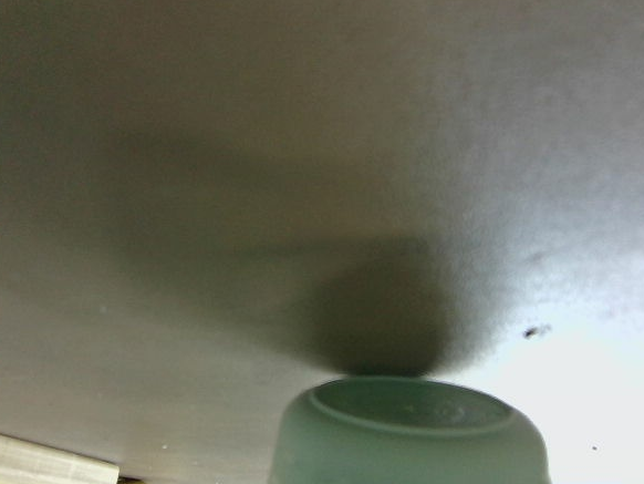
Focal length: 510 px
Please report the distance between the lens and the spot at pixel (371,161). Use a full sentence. In camera coordinates, the spot at pixel (371,161) has a depth of 6.0cm.
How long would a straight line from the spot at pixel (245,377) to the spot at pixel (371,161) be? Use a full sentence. The distance of the spot at pixel (245,377) from the spot at pixel (371,161) is about 9.9cm.
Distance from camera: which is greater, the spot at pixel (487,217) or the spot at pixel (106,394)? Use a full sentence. Comparing the spot at pixel (487,217) with the spot at pixel (106,394), the object at greater depth is the spot at pixel (106,394).
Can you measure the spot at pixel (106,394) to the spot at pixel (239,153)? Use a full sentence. Measured point to point, the spot at pixel (106,394) and the spot at pixel (239,153) are 13.9cm apart.
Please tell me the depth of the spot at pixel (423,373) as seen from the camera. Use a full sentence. From the viewpoint of this photo, the spot at pixel (423,373) is 13.1cm away.
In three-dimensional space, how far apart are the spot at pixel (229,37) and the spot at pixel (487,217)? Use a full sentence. The actual distance between the spot at pixel (229,37) and the spot at pixel (487,217) is close to 4.1cm.
